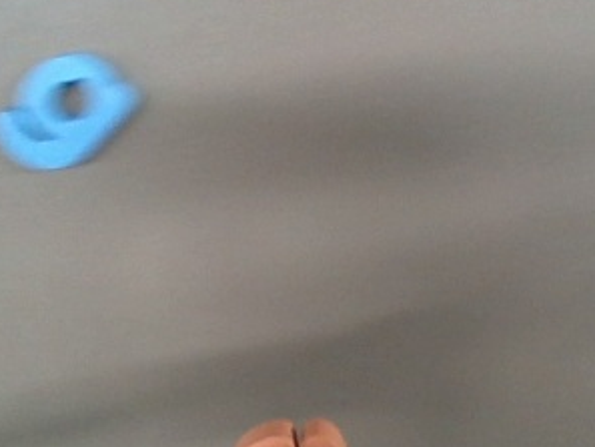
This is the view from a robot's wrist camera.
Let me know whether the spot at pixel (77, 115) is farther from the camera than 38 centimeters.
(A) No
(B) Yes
A
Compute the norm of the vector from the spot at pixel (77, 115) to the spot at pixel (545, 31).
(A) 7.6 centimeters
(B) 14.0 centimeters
B
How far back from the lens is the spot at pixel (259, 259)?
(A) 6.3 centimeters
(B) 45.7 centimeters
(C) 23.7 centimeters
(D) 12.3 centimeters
C
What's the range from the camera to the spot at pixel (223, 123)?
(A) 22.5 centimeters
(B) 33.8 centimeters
A
